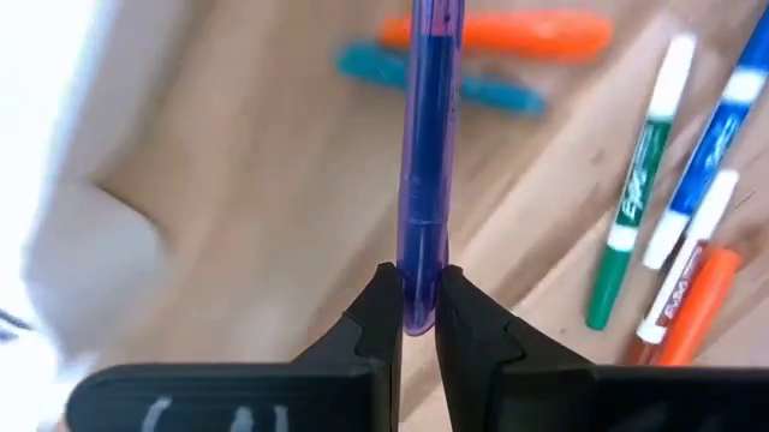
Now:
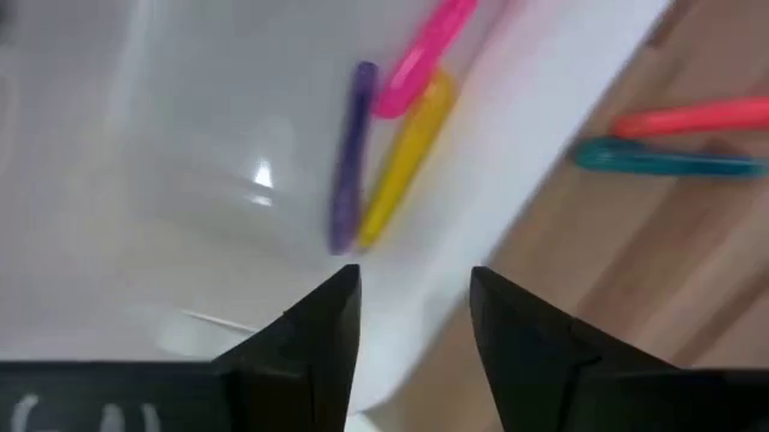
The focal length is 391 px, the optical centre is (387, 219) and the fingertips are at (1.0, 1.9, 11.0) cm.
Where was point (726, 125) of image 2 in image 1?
[501, 44]
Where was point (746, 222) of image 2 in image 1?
[535, 170]
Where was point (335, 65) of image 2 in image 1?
out of view
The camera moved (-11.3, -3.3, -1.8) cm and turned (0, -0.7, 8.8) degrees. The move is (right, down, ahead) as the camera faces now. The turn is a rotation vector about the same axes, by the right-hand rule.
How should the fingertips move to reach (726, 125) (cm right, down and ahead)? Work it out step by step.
Match in image 1: (501, 44)
Lens distortion: small
Corrected for the turn = (501, 44) rotated by (0, 0.7, -8.8) degrees = (478, 28)
Disparity in x = 478 - 726 = -248 px
Pixels from centre = 478 - 387 = 91 px
Depth = (focal length * move right - pixels from centre * move ahead) / disparity = (391 * (-11.3) - 91 * (-1.8)) / (-248) = (-4418.3 - (-163.8)) / (-248) = -4254.5 / (-248) = 17.2 cm
Right of the camera: about 15.1 cm
Down from the camera: about -4.2 cm
From the fingertips = (right, down, depth) - fingertips = (15.1, -4.2, 17.2) - (1.0, 1.9, 11.0) = (14.1, -6.1, 6.2) cm
Between the fingers? no
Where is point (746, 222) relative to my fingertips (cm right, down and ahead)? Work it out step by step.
Match in image 1: (535, 170)
Lens distortion: small
Corrected for the turn = (535, 170) rotated by (0, 0.7, -8.8) degrees = (531, 147)
Disparity in x = 531 - 746 = -215 px
Pixels from centre = 531 - 387 = 144 px
Depth = (focal length * move right - pixels from centre * move ahead) / disparity = (391 * (-11.3) - 144 * (-1.8)) / (-215) = (-4418.3 - (-259.2)) / (-215) = -4159.1 / (-215) = 19.3 cm
Right of the camera: about 18.0 cm
Down from the camera: about 0.2 cm
From the fingertips = (right, down, depth) - fingertips = (18.0, 0.2, 19.3) - (1.0, 1.9, 11.0) = (17.0, -1.7, 8.3) cm
Between the fingers? no
